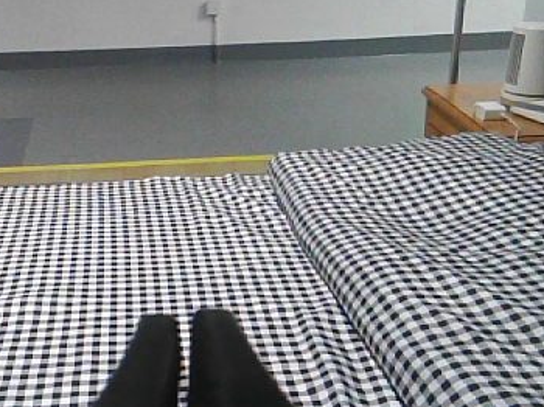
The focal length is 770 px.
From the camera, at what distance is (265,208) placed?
1.370 metres

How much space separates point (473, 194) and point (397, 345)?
1.373ft

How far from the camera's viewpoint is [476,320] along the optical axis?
2.962 ft

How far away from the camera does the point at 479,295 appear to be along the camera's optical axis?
0.951 meters

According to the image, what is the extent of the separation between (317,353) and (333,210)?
330 millimetres

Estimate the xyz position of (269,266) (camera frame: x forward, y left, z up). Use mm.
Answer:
(1165, 4, -95)

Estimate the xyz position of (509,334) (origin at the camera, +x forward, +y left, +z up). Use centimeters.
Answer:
(87.5, -25.2, -14.1)

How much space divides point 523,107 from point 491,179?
719 mm

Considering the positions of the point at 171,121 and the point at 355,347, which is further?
the point at 171,121

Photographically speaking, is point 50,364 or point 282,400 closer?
point 282,400

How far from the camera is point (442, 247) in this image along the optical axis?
1.100 meters

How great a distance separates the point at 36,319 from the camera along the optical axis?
3.313 feet

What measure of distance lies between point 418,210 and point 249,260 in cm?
27.3

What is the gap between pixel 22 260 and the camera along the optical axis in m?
1.170

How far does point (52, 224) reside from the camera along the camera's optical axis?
1.292 metres

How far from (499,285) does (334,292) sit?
0.701 feet

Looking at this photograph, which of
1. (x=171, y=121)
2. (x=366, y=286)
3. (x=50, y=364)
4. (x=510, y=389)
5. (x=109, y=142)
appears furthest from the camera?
(x=171, y=121)

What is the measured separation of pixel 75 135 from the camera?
3.420 m

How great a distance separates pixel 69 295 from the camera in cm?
107.0

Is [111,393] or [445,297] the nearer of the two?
[111,393]

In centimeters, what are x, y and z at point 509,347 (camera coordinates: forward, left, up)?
(85.5, -24.6, -15.0)

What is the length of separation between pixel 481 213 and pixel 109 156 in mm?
2228

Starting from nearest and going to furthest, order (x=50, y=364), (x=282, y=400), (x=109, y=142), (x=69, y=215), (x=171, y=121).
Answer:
(x=282, y=400) → (x=50, y=364) → (x=69, y=215) → (x=109, y=142) → (x=171, y=121)
